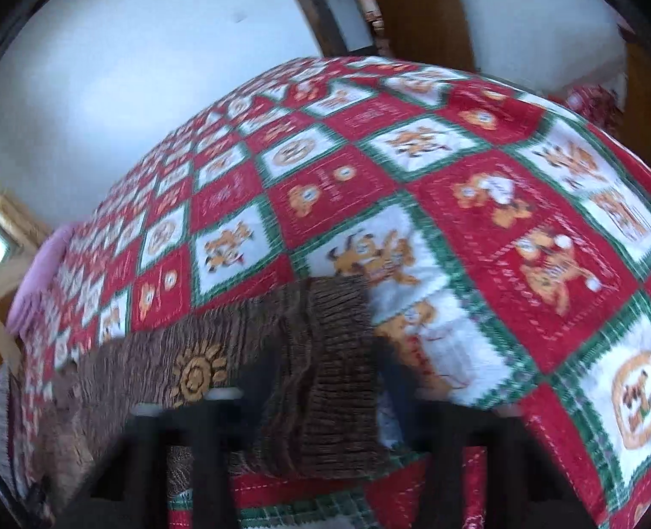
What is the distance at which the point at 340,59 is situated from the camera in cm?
50.8

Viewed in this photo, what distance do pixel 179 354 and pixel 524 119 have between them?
0.364 metres

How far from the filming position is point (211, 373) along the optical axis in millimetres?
148

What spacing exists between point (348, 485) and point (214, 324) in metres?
0.138

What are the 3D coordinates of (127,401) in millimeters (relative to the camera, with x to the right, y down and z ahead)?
(-173, 117, 156)

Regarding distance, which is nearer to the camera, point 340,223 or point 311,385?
point 311,385

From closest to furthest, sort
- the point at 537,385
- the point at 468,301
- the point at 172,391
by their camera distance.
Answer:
1. the point at 537,385
2. the point at 468,301
3. the point at 172,391

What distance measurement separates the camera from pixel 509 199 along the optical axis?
13.9 centimetres

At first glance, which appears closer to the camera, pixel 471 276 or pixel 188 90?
pixel 471 276

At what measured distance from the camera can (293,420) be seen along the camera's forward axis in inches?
4.01

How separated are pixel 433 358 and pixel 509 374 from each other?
0.039 meters

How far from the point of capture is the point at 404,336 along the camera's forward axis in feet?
0.400

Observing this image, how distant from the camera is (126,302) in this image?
0.799 ft

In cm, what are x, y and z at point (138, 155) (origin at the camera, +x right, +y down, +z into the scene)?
(-142.2, -85.6, 150.7)

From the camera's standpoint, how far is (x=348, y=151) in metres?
0.237

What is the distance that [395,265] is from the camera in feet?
0.486

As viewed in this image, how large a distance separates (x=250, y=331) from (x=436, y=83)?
1.038ft

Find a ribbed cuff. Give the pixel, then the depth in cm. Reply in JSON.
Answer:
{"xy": [340, 366], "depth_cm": 11.4}
